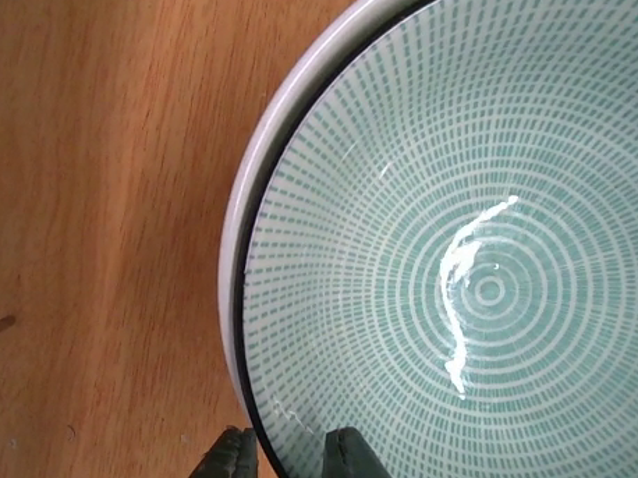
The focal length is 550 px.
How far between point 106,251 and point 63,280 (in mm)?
18

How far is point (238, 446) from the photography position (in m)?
0.08

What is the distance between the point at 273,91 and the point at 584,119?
91 mm

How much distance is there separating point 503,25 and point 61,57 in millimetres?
140

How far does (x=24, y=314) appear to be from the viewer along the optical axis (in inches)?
6.95

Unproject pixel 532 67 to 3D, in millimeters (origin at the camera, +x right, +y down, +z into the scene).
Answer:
(42, -33, 110)

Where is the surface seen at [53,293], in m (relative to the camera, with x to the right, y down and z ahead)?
(-0.089, 0.018, 0.176)

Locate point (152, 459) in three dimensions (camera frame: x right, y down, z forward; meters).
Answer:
(-0.057, 0.075, 0.179)

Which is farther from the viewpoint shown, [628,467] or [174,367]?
[174,367]

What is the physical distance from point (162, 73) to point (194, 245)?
0.06m

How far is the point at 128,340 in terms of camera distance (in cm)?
17.7

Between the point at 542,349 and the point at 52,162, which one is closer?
the point at 542,349

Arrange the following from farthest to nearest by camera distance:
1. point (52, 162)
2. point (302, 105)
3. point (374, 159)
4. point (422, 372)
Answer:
point (52, 162), point (422, 372), point (374, 159), point (302, 105)

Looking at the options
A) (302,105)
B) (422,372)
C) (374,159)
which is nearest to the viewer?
(302,105)

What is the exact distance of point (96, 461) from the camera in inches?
7.03

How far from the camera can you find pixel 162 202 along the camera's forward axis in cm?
17.5

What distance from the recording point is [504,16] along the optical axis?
0.09 meters

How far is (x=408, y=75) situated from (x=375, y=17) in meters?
0.02

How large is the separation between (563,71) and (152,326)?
0.14 meters

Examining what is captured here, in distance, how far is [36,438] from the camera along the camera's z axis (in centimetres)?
17.8

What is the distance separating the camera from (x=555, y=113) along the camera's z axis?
121mm

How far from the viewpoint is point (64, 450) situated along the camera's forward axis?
17.8 centimetres

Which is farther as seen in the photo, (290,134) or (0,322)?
(0,322)
